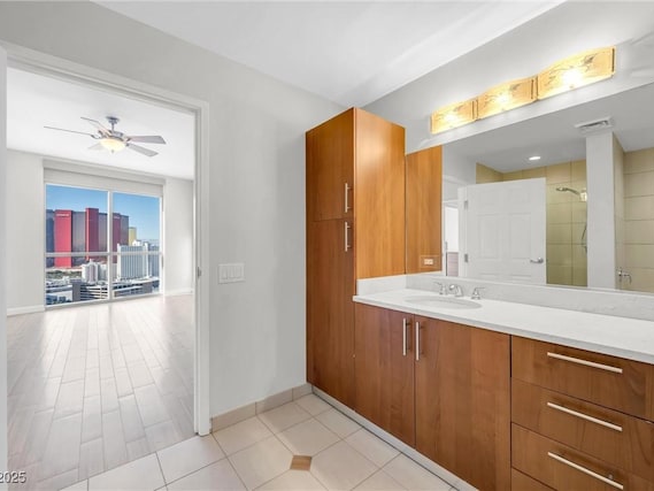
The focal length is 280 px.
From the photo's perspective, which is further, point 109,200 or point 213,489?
point 109,200

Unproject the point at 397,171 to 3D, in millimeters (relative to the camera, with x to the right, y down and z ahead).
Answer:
(551, -577, 2218)

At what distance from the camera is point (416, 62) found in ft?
6.74

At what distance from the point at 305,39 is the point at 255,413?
2.58m

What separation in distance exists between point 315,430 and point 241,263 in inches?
48.2

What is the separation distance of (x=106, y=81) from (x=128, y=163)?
461cm

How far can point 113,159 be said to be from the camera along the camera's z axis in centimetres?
507

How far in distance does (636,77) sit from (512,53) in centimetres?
64

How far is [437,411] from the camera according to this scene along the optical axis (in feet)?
4.74

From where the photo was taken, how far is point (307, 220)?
236 cm

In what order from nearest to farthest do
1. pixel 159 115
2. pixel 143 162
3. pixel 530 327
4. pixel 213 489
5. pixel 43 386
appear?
1. pixel 530 327
2. pixel 213 489
3. pixel 43 386
4. pixel 159 115
5. pixel 143 162

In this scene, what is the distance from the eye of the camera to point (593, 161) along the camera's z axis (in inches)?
56.7

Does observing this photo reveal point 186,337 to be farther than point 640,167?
Yes

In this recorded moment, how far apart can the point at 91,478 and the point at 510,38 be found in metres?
3.43

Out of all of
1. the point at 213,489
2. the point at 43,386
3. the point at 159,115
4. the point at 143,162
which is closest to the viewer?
the point at 213,489

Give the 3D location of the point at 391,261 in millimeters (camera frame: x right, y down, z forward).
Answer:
(489, 123, 2141)

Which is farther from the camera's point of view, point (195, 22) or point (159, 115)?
point (159, 115)

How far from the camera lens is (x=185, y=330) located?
4071 millimetres

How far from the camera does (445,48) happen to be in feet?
6.25

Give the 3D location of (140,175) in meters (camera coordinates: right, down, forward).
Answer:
(-3.94, -1.48, 6.00)

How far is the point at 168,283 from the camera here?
6617 mm

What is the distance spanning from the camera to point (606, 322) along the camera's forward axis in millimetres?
1258

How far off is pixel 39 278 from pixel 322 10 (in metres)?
6.14
